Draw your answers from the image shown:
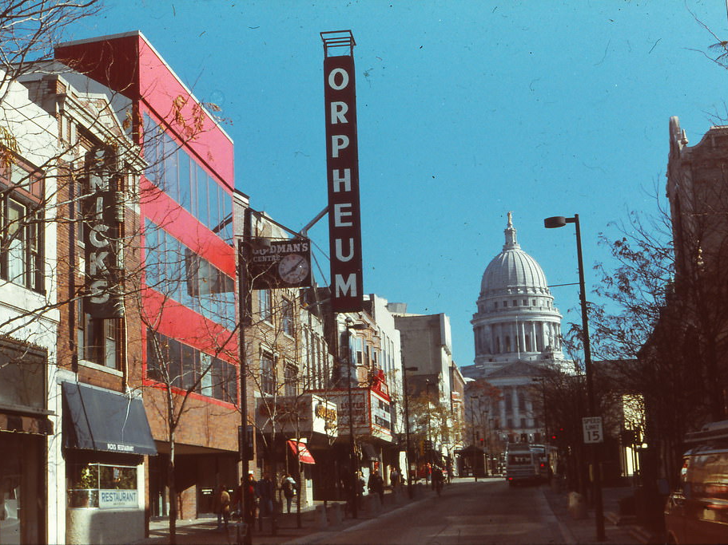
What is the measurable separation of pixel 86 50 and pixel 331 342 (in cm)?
3720

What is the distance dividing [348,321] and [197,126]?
175 ft

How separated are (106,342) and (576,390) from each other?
42470 millimetres

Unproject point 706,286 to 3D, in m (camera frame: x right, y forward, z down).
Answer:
(11.25, 34.41, 0.45)

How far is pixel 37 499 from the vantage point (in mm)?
26510

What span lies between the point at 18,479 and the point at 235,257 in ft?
68.9

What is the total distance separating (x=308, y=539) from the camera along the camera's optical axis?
3101 cm

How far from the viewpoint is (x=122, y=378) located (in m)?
32.4

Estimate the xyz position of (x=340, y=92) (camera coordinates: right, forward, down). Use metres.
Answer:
(-1.04, 46.55, -8.06)

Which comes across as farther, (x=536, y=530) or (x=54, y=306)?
(x=536, y=530)

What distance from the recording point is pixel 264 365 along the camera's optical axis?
169 ft

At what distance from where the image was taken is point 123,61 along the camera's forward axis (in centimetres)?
3617

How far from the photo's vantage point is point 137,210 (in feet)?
110

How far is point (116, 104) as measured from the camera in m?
35.4

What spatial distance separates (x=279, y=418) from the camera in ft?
153

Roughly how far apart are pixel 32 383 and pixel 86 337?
438 centimetres

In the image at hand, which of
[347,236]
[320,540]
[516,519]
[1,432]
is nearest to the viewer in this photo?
[1,432]

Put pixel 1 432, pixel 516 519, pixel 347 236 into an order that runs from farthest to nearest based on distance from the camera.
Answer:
pixel 347 236 → pixel 516 519 → pixel 1 432

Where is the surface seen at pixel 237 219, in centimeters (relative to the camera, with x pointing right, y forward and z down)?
(-594, 4898, -248)

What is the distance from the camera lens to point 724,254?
35.9 m

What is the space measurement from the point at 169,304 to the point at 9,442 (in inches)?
418

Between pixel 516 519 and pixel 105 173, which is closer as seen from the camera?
pixel 105 173

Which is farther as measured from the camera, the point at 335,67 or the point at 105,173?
the point at 335,67
